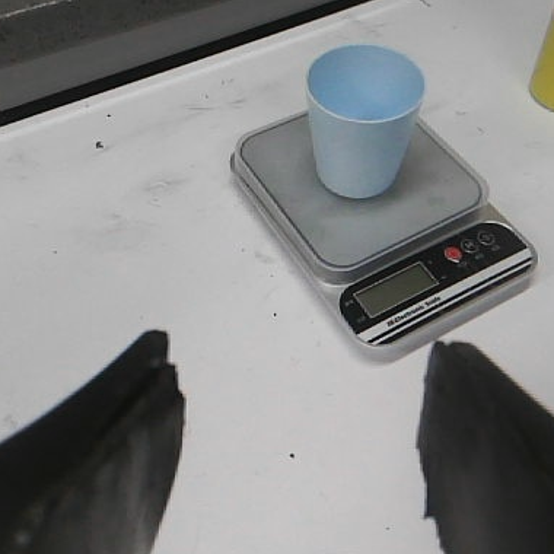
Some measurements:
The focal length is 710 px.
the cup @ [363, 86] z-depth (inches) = 19.1
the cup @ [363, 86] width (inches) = 2.6
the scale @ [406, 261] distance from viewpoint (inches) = 18.8
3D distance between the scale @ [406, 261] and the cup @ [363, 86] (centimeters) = 12.2
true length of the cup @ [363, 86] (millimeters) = 101
